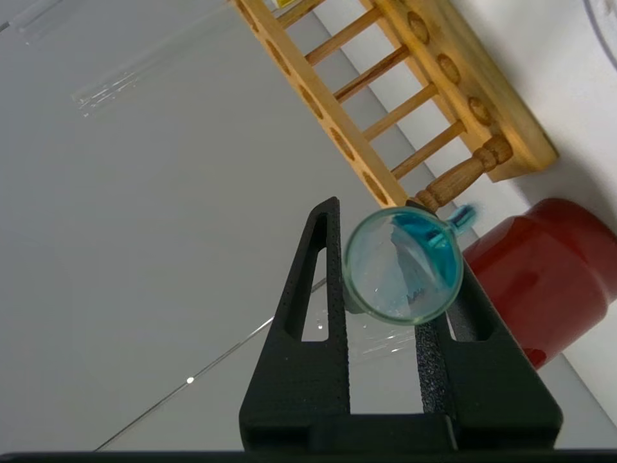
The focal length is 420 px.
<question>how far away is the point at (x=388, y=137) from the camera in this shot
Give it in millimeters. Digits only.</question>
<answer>429</answer>
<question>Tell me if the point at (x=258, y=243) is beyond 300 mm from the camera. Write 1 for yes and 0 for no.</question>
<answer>1</answer>
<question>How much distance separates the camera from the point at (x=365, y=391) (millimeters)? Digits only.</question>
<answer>442</answer>
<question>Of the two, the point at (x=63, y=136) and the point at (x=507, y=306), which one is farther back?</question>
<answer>point at (x=63, y=136)</answer>
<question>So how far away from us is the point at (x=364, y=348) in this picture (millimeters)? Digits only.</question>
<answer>440</answer>
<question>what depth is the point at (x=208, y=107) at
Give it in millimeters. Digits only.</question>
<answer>435</answer>
